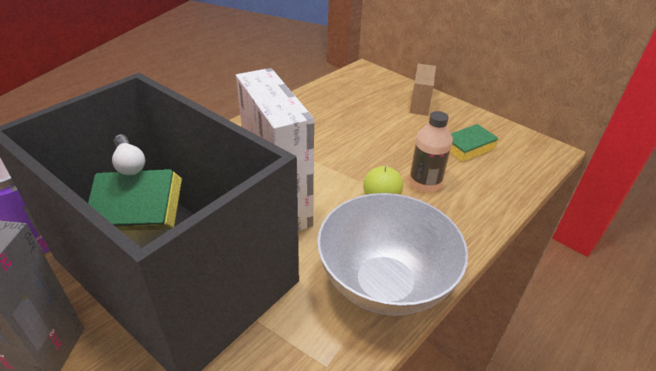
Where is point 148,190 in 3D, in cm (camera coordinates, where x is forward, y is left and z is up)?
(59.2, 22.9, -0.6)

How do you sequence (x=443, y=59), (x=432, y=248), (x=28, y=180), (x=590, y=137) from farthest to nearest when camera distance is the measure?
(x=443, y=59) → (x=590, y=137) → (x=432, y=248) → (x=28, y=180)

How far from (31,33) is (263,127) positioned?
116.71 inches

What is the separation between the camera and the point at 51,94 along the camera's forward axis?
282.4 centimetres

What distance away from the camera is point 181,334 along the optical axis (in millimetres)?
486

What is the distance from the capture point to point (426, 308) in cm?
56.0

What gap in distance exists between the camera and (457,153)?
34.70 inches

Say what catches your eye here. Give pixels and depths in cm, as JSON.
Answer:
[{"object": "sponge", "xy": [472, 142], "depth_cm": 88.3}, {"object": "bowl", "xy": [391, 253], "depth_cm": 69.1}]

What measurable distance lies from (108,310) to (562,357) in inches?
60.01

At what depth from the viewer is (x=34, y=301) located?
0.49 metres

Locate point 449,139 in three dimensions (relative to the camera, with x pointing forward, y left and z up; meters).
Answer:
(0.757, -0.199, 0.075)

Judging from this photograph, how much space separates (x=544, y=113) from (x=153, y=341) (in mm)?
828

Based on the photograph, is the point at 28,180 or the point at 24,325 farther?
the point at 28,180

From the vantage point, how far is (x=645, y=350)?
5.277 ft

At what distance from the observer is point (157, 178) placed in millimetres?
596

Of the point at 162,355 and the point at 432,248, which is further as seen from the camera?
the point at 432,248

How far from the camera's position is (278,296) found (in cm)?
62.3

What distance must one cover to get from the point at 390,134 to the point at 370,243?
1.055 feet
